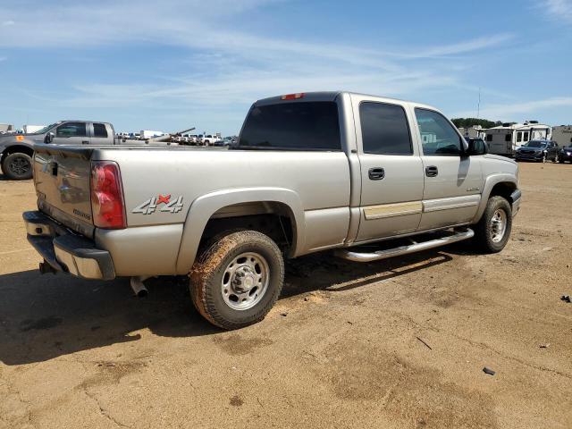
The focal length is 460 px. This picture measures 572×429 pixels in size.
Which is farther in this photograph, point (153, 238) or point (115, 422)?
point (153, 238)

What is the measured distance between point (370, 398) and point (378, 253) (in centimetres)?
187

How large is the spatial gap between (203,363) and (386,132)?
2786 millimetres

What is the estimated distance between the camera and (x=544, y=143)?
31.7 meters

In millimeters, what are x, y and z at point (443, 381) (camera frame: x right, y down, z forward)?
(1002, 1059, 2938)

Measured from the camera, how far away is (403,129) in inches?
188

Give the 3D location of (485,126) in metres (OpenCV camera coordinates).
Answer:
(30.00, -13.22, 69.44)

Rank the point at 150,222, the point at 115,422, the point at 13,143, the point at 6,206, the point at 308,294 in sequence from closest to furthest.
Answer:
the point at 115,422, the point at 150,222, the point at 308,294, the point at 6,206, the point at 13,143

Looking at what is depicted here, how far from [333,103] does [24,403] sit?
10.9 ft

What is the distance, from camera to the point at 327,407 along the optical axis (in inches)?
104

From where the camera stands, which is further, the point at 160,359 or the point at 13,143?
the point at 13,143

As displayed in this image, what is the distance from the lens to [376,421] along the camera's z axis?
8.27 ft

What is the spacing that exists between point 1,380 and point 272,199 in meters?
2.13

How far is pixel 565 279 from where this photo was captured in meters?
5.07

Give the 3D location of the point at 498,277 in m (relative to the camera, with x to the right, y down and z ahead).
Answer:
(2.34, 0.70, 5.10)

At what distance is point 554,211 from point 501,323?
24.5ft

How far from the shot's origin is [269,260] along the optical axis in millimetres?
3707

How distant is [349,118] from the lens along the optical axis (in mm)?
4219

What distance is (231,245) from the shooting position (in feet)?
11.3

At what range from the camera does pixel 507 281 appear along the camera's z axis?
4945 millimetres

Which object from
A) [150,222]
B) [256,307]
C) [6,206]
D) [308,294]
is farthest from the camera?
[6,206]

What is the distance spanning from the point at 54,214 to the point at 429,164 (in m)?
3.61

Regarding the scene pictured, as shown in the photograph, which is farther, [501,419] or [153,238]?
[153,238]
